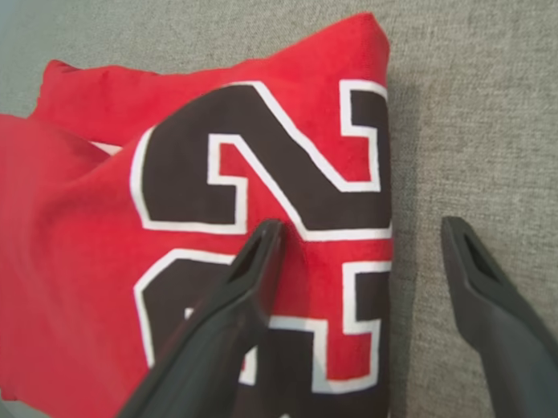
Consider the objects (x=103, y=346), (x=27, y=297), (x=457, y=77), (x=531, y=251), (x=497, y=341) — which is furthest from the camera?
(x=27, y=297)

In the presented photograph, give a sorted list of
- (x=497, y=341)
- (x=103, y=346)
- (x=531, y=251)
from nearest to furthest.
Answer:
(x=497, y=341), (x=531, y=251), (x=103, y=346)

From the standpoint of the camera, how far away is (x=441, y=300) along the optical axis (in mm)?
100

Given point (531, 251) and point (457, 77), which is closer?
point (531, 251)

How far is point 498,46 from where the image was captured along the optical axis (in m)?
0.10

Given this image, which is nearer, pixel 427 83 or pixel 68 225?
pixel 427 83

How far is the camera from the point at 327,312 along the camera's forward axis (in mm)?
107

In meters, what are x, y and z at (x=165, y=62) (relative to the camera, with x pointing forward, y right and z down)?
(0.213, -0.057, -0.075)

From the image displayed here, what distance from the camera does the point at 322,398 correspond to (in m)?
0.10

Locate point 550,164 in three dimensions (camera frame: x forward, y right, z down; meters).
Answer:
(0.090, 0.069, -0.011)

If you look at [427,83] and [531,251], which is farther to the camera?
[427,83]

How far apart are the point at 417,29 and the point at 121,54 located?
0.613 feet

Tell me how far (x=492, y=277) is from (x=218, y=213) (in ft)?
0.26

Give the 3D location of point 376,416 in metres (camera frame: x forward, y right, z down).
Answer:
(0.103, 0.026, 0.055)

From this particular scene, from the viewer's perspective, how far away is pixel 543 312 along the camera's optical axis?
3.38 inches

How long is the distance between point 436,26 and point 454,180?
0.174 ft

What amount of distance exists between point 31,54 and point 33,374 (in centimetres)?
27.1

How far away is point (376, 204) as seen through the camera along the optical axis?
0.356 ft

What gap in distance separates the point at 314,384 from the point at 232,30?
15.3cm

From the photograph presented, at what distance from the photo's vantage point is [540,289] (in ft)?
0.28

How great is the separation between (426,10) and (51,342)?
20.6 centimetres

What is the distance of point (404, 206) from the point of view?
11.3 cm

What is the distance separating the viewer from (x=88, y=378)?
17.4cm
